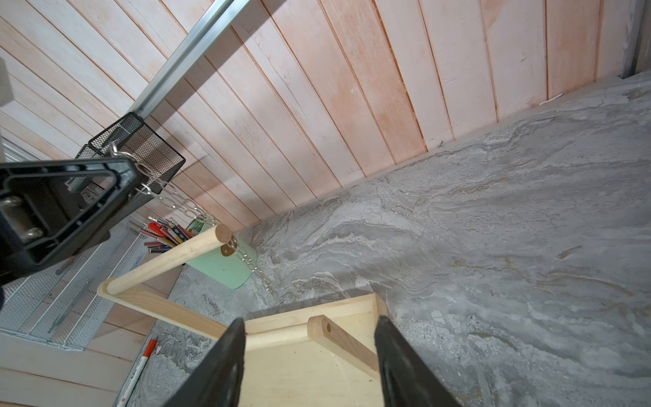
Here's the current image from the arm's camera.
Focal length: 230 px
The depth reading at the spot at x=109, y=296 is 30.0 cm.
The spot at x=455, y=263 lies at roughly 30.3 cm from the camera.
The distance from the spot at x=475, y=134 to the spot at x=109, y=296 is 61.3 cm.
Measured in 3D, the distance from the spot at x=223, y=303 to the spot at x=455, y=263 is 51.0 cm.
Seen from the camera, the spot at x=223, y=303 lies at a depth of 56.2 cm.
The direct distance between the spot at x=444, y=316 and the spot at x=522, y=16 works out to 38.4 cm.
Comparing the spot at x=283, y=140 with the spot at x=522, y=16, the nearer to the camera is the spot at x=522, y=16.
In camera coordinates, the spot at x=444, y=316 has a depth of 27.6 cm.
